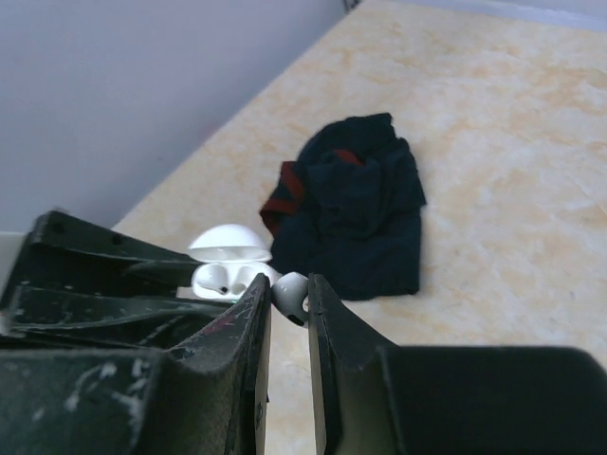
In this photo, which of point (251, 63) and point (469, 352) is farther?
point (251, 63)

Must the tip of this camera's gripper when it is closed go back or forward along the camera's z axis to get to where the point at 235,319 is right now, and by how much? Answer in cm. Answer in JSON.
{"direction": "back", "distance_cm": 5.3}

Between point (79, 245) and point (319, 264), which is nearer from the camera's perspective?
point (79, 245)

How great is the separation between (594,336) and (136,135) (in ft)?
2.295

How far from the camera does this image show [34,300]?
193mm

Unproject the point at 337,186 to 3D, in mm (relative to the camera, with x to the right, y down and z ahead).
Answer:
(38, -50, 422)

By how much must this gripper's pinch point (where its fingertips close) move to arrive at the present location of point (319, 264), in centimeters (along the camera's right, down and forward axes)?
(2.1, 1.7, 25.3)

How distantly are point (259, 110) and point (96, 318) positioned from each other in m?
0.534

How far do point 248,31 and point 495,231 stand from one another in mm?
572

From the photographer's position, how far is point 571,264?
0.344 m

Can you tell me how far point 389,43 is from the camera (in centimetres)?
62.9

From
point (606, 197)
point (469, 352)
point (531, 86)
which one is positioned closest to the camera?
point (469, 352)

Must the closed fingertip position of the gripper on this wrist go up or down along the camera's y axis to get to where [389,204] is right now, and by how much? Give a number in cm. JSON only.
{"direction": "up", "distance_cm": 4.9}

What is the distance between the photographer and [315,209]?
448 millimetres

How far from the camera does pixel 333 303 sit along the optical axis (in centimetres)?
10.9

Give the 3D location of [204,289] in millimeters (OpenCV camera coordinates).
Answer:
(-55, 33, 207)

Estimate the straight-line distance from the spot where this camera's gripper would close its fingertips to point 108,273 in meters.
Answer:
0.135

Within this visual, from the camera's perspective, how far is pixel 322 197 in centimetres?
41.9

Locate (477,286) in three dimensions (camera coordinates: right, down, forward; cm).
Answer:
(17.2, 5.6, 36.6)

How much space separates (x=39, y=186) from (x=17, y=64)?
0.188m

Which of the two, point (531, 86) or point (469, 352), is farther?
point (531, 86)

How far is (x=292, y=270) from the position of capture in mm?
417

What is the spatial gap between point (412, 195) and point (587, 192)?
0.173 metres

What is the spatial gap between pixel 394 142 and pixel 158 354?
448mm

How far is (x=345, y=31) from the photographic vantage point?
0.699m

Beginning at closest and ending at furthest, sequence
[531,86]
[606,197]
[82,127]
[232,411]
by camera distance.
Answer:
[232,411]
[606,197]
[531,86]
[82,127]

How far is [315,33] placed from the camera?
2.570ft
